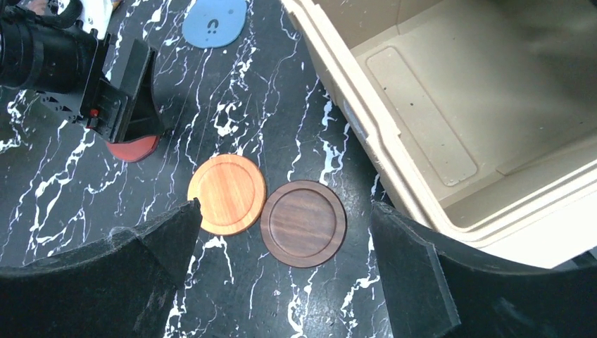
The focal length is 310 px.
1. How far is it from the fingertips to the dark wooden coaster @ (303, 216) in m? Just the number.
0.168
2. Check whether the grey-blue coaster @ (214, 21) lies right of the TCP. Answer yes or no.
no
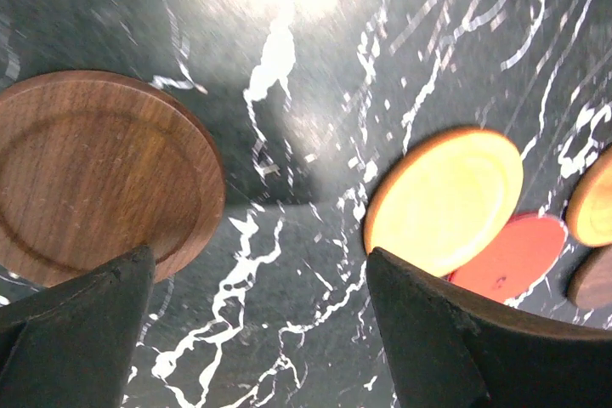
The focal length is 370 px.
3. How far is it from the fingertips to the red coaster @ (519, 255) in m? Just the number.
0.190
